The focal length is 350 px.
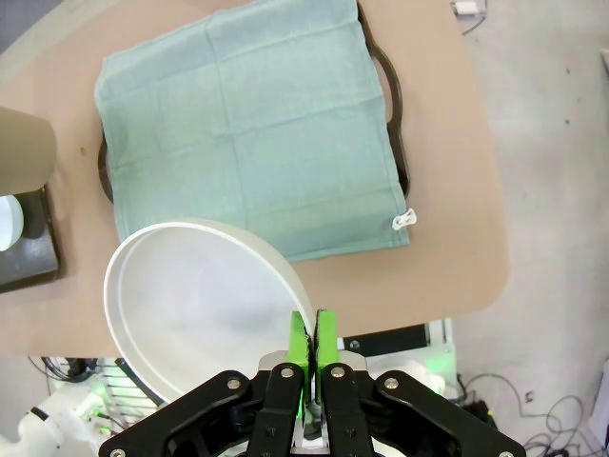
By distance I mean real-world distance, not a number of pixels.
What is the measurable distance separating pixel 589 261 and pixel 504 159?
1.920ft

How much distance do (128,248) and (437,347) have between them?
559 millimetres

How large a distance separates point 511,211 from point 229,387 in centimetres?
130.0

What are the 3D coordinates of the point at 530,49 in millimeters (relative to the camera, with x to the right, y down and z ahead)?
(882, -714, 945)

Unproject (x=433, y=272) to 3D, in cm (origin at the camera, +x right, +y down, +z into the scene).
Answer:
(17.4, 4.3, 41.5)

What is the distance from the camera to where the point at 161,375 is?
0.19 metres

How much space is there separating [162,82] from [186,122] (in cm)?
7.7

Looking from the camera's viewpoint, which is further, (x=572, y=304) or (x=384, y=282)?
(x=572, y=304)

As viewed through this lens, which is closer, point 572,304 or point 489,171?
point 489,171

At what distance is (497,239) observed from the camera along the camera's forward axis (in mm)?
386

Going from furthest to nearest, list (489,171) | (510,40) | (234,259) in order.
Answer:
1. (510,40)
2. (489,171)
3. (234,259)

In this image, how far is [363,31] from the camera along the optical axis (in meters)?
0.37

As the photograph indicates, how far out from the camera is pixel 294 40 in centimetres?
38.6

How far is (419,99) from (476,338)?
3.859ft

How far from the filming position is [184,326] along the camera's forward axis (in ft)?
0.64

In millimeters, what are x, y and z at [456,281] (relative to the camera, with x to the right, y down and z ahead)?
(205, 54, 409)

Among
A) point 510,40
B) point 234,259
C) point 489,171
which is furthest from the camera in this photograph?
point 510,40

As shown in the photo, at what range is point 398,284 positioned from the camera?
1.410 ft

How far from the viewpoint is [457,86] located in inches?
14.40

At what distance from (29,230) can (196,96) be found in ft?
1.43

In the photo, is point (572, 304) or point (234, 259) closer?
point (234, 259)

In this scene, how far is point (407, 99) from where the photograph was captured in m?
0.39

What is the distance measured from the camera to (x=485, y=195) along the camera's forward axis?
1.249 ft
